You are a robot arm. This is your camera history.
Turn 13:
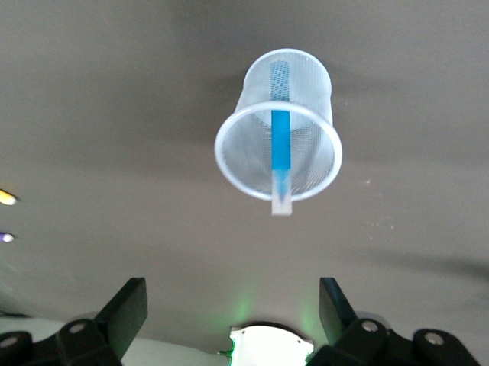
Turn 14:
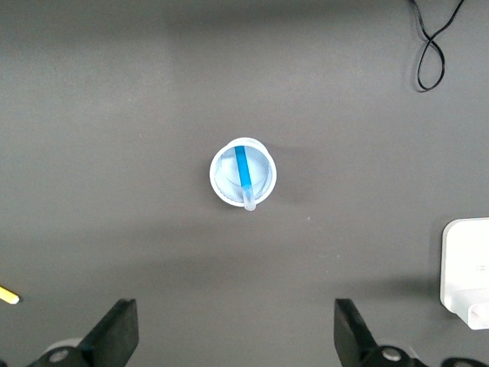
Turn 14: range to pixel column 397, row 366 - 9.6 centimetres.
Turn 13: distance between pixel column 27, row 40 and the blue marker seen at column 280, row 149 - 28.0 centimetres.
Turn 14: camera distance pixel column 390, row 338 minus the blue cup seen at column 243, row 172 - 11.5 centimetres.
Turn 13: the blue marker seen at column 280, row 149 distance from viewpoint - 22.8 centimetres.
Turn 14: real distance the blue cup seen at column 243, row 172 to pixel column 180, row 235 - 18.1 centimetres.
